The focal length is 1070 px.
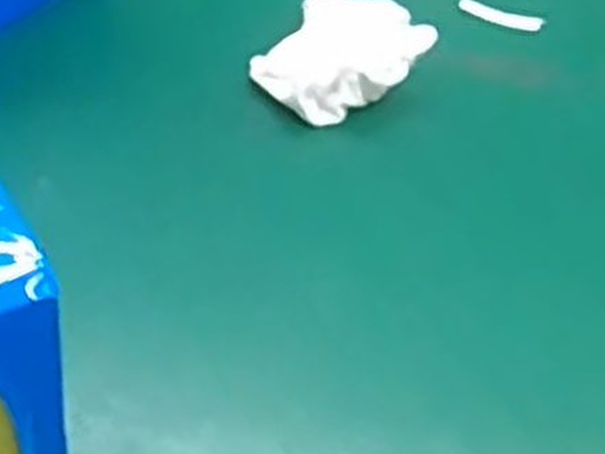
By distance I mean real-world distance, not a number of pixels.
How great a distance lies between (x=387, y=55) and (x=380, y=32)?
0.050 feet

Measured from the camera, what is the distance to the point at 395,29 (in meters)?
0.523

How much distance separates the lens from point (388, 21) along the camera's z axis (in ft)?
1.723

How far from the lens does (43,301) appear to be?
0.238 m

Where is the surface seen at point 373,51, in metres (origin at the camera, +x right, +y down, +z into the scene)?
(0.033, -0.082, 0.509)

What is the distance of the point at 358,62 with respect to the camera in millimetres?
506

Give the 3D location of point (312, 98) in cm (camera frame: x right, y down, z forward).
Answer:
(0.5, -6.0, 50.6)

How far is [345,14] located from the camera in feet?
1.737

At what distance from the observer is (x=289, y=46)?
1.700 ft

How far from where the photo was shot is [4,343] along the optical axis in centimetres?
23.7

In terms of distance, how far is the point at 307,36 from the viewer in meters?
0.521

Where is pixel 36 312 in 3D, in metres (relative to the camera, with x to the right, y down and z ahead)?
(-0.060, 0.019, 0.238)

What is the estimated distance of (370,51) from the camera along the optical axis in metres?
0.508
